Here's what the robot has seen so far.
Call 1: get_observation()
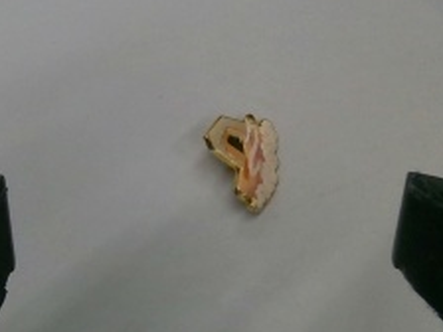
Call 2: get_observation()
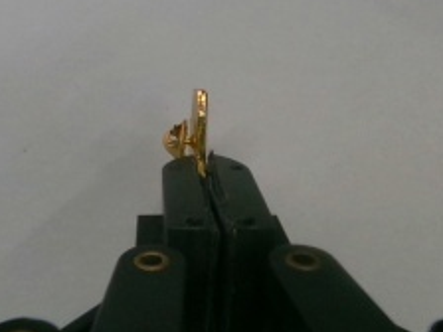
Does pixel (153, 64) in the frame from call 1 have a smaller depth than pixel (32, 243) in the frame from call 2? Nope
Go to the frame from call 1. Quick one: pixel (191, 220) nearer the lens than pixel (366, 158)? Yep
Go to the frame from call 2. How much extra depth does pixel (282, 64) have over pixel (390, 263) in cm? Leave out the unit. 3.0
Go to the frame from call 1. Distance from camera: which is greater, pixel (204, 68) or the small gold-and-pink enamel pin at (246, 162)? pixel (204, 68)
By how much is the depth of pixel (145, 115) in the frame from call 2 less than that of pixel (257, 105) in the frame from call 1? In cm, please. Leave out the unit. 3.6
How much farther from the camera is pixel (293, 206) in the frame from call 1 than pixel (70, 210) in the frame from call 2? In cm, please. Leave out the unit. 3.7
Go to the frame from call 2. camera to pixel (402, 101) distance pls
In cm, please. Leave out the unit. 16.5
